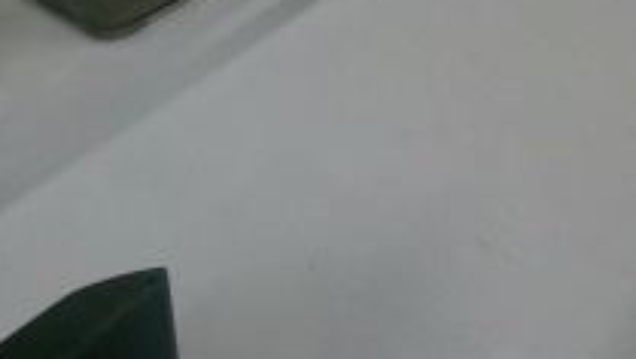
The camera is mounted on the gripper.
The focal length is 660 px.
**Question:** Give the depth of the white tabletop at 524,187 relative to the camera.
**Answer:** 17 centimeters.

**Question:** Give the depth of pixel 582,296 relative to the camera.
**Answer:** 15 centimeters.

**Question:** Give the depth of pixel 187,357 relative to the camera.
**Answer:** 14 centimeters.

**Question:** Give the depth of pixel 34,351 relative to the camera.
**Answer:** 7 centimeters.

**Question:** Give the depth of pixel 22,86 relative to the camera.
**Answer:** 20 centimeters.

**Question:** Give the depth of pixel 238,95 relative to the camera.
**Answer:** 20 centimeters.

